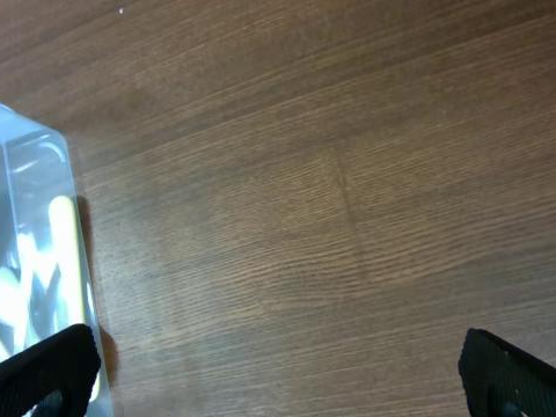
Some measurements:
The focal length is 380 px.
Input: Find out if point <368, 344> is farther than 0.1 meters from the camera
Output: yes
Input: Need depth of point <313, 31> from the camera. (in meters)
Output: I'd say 0.278 meters.
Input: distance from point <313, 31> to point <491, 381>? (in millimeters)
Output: Looks like 260 millimeters.
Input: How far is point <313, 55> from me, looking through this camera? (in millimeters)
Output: Looks like 276 millimeters.
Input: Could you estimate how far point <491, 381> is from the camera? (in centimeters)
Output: It's roughly 8.1 centimeters from the lens.
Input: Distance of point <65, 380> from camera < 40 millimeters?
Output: no
